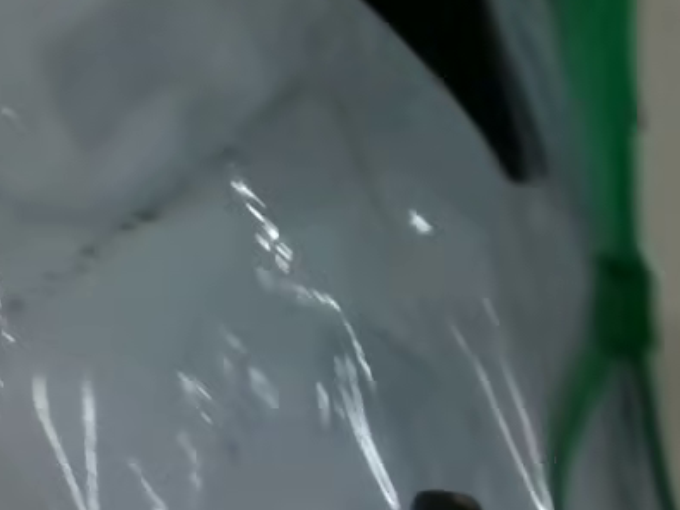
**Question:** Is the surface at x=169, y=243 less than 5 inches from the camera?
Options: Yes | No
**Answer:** No

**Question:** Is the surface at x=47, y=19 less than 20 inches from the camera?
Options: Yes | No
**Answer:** Yes

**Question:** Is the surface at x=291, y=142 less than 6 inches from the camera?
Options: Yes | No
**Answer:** No

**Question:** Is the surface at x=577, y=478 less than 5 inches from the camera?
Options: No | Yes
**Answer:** No

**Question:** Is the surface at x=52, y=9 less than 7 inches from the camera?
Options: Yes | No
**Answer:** No

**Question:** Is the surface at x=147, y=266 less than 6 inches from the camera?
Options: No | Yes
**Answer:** No

